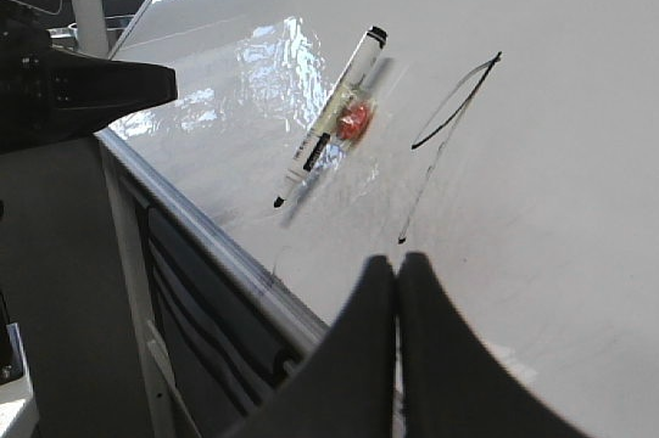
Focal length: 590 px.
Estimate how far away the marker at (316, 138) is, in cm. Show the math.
Real size ≈ 14.8 cm
Edge pixels: (277, 207), (381, 28)
Size in pixels = sqrt((381 - 277)^2 + (207 - 28)^2) = 207 px
Distance from the camera = focal length * real size / size in pixels = 590 * 14.8 / 207 = 42.2 cm
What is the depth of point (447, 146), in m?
0.342
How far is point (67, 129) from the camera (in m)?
0.387
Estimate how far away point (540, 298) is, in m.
0.259
